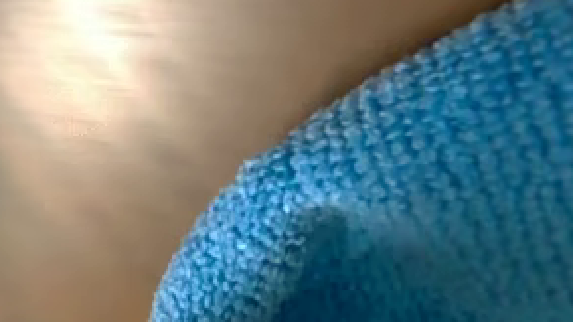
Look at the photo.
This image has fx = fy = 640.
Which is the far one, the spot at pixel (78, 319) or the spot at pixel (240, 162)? The spot at pixel (78, 319).
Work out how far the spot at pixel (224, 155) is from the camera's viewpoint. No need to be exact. About 3 inches.
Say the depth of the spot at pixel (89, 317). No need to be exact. About 4 inches.
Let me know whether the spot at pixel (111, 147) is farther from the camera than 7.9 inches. No.
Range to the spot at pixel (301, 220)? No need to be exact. About 3 inches.
